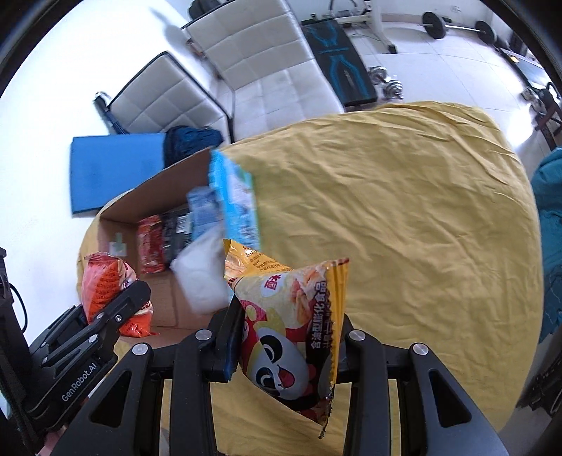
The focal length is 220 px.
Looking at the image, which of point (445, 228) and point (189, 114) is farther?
point (189, 114)

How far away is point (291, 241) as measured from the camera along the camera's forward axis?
0.302 m

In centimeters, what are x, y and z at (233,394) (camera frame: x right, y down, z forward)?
(-7.9, 27.8, 30.5)

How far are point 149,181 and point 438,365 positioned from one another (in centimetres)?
35.9

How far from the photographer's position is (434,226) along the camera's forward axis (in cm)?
23.0

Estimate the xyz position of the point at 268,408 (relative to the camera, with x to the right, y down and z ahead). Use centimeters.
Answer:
(-1.6, 28.4, 27.8)

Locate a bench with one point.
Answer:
(337, 70)

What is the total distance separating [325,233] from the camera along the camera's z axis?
28.8 centimetres

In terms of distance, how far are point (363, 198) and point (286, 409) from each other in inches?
13.63

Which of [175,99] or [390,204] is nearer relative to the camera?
[390,204]

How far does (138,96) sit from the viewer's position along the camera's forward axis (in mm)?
578

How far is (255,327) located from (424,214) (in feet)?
0.864

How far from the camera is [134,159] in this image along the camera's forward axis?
0.654 meters

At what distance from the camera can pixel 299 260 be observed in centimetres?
29.6

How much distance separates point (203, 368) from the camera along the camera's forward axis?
6.3 cm

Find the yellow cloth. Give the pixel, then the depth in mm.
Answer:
(404, 218), 249 mm

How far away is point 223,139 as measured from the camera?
768mm

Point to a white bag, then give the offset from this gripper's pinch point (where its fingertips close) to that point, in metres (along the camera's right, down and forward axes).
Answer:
[204,277], offset (-0.097, 0.015, 0.138)

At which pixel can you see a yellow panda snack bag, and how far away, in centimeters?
[292, 326], 7.3 centimeters

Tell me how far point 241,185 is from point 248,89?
0.755 meters

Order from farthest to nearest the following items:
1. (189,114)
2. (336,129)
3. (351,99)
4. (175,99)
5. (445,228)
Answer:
(351,99) → (189,114) → (175,99) → (336,129) → (445,228)

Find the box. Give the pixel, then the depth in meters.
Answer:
[155, 196], 0.319 meters
